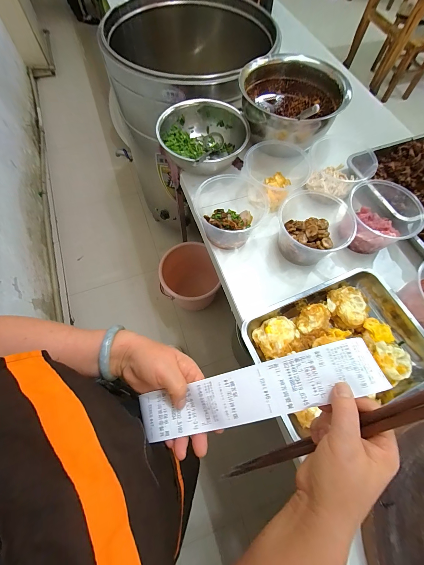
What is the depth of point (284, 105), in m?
0.686
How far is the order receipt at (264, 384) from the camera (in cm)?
28.7
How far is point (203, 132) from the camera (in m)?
0.694
